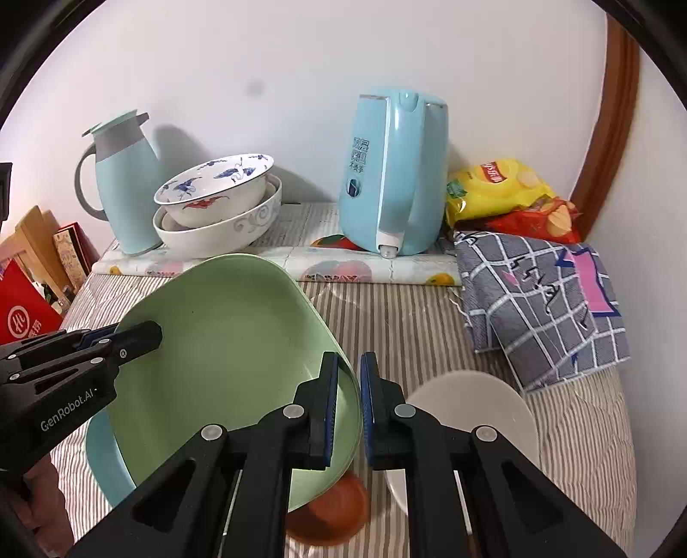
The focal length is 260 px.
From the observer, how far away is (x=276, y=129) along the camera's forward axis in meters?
0.35

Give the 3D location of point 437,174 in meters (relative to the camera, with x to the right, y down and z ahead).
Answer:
(0.104, -0.138, 0.276)

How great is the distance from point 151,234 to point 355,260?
34.5 centimetres

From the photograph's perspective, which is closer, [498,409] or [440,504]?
[440,504]

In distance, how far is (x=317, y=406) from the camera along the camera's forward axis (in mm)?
82

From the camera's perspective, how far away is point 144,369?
13.3 cm

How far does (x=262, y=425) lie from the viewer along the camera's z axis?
69mm

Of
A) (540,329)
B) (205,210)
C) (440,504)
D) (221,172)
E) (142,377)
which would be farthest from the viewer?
(221,172)

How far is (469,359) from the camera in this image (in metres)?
0.25

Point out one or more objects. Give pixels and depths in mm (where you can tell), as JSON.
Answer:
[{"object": "blue plate", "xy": [103, 459]}, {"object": "pale green squarish plastic plate", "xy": [232, 343], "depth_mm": 151}]

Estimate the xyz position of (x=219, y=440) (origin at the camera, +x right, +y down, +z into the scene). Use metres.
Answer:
(-0.037, 0.042, 0.061)

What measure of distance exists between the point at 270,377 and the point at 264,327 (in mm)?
30

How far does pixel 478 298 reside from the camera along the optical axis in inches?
9.84

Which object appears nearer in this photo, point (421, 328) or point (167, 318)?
point (167, 318)

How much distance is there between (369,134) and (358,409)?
265 mm

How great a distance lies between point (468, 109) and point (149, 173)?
0.52 meters

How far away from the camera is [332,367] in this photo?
10.5 cm

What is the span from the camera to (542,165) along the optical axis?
36.1cm
